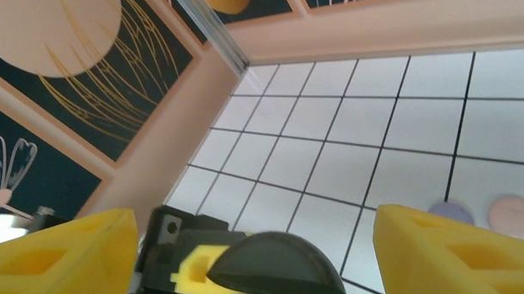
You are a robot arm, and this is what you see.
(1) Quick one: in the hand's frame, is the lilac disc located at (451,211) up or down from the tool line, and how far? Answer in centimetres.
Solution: Down by 22.6 centimetres
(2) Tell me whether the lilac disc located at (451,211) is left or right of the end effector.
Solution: Right
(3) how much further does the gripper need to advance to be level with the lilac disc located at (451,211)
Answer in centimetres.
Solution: 23.2 centimetres
